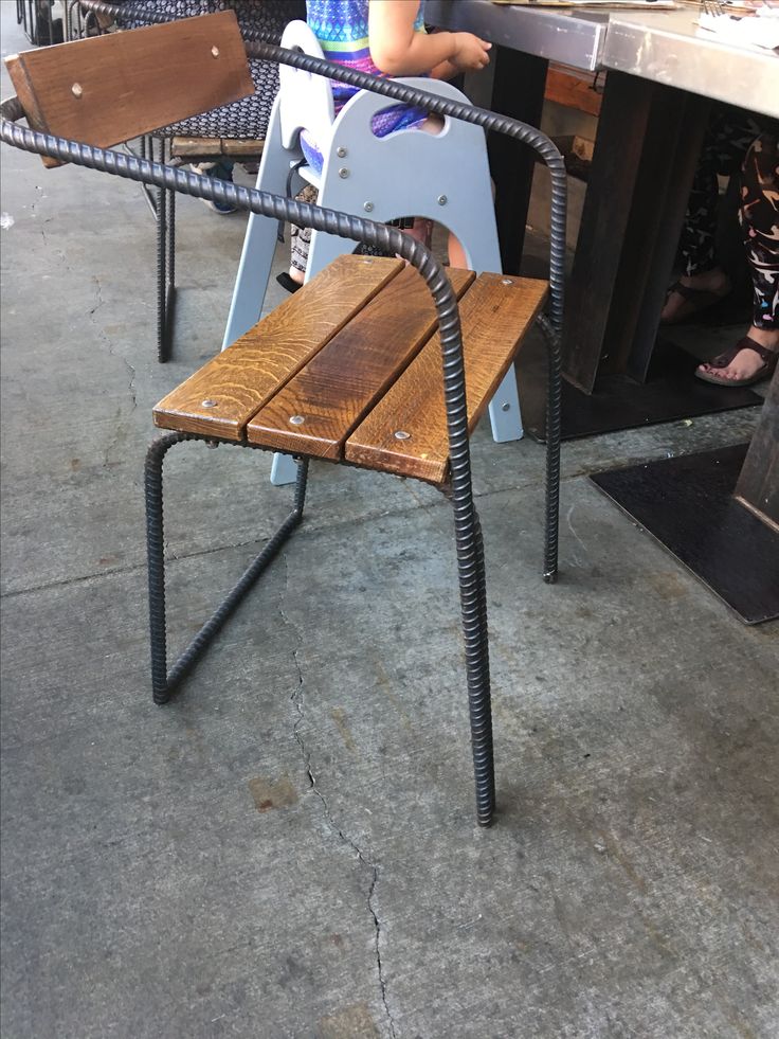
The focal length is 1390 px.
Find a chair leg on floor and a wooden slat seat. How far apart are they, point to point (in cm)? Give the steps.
Chair leg on floor: at (476, 656), depth ~ 172.1 cm
Wooden slat seat: at (358, 366), depth ~ 178.1 cm
Gap across the image ~ 39.3 cm
Depth gap = 178.1 - 172.1 = 6.0 cm
Straight-line distance = sqrt(gap across the image**2 + depth gap**2) = sqrt(39.3**2 + 6.0**2) = 39.8 cm
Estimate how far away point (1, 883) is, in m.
1.740
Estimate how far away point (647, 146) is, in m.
2.476
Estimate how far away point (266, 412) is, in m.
1.683
